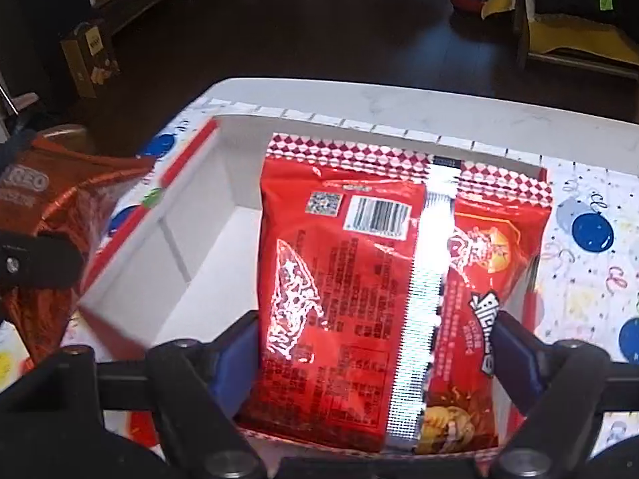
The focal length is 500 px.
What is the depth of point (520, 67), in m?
2.065
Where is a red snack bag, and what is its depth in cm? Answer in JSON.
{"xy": [362, 229], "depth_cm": 14.3}
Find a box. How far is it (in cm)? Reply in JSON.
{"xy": [90, 54], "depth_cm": 199.4}
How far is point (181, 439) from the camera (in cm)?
6.0
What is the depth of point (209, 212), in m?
0.432
